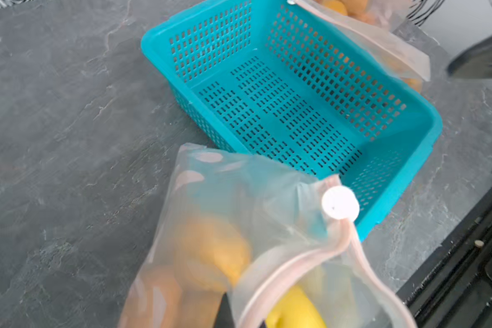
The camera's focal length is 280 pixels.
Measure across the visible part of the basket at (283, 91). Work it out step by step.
Real span ≈ 35.9 cm
Edge pixels: (181, 12), (405, 187)
Apparent span = √((405 - 181)² + (187 - 12)²) = 284 px
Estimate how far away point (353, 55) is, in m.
0.42
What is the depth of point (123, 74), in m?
0.46
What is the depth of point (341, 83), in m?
0.45
